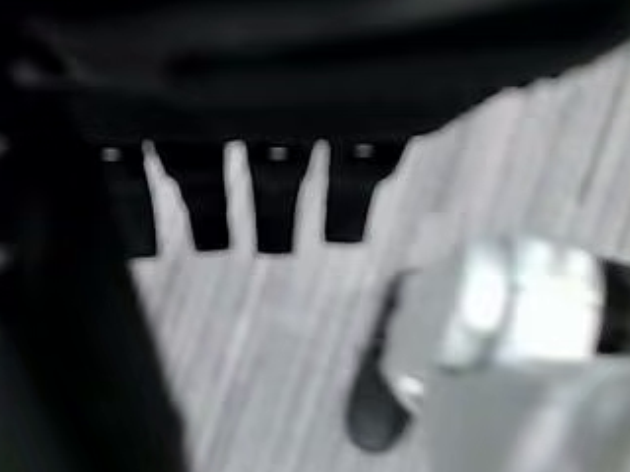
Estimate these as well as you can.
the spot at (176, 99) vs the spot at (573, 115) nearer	spot at (176, 99)
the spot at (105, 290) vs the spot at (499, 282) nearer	spot at (105, 290)
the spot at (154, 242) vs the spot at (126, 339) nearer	spot at (126, 339)
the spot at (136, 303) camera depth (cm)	8.9
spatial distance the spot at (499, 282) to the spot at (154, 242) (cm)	22.5
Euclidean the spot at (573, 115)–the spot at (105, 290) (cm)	64.3
